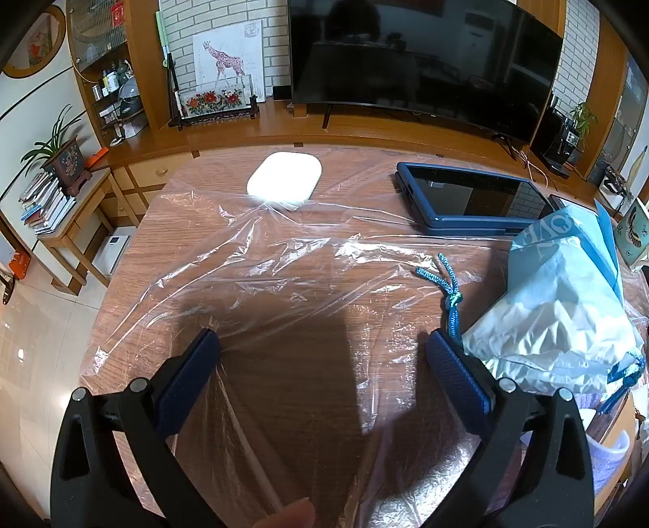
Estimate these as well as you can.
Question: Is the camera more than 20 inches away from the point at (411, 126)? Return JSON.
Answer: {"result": true}

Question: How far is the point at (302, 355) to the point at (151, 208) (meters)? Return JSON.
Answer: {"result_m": 0.168}

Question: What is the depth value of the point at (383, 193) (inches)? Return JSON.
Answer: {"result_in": 6.6}

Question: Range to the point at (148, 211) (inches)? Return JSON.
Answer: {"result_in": 6.5}

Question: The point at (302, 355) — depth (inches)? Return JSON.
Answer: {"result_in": 4.3}

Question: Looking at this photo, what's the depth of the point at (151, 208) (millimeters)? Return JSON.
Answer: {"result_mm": 166}

